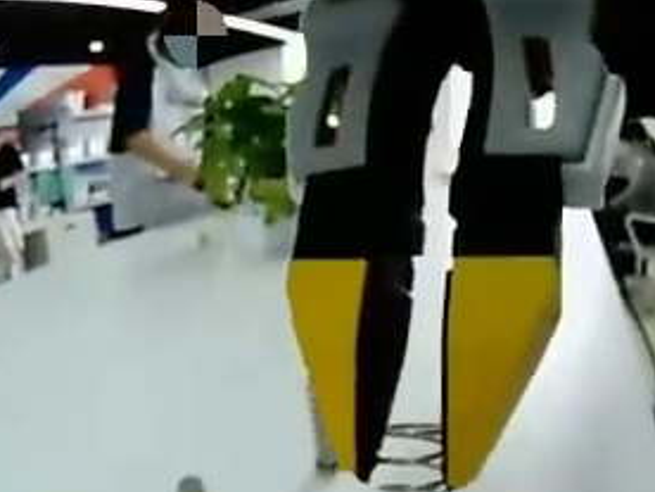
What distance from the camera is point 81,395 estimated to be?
1.296 feet

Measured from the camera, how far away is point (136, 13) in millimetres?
4564

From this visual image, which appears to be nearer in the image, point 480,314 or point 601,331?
point 480,314

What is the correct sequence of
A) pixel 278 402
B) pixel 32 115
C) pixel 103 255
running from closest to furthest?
pixel 278 402, pixel 103 255, pixel 32 115

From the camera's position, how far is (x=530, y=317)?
86 mm

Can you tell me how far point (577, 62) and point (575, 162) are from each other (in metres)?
0.026

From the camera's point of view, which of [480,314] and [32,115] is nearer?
[480,314]

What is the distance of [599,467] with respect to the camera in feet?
0.750

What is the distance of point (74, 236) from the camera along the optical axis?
3167 mm

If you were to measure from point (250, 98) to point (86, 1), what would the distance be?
4278 millimetres

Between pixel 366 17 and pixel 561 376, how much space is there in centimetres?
31.4

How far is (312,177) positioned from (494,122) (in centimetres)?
4.5

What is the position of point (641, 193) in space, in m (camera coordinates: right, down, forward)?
(1.834, -0.396, 2.576)

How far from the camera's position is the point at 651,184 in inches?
100.56

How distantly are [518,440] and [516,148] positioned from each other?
0.230 metres

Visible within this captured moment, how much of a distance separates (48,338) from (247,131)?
0.481 meters

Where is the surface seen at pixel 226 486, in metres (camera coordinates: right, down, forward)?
(-0.062, 0.131, 0.258)

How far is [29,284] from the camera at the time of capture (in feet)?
3.170

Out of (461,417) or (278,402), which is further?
(278,402)

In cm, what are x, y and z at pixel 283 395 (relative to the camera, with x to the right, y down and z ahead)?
(-3.5, 11.0, 36.2)

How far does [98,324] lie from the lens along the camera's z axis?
60.2cm

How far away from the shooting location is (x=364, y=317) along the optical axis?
10.5cm

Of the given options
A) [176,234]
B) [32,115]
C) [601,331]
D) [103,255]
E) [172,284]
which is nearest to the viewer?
[601,331]
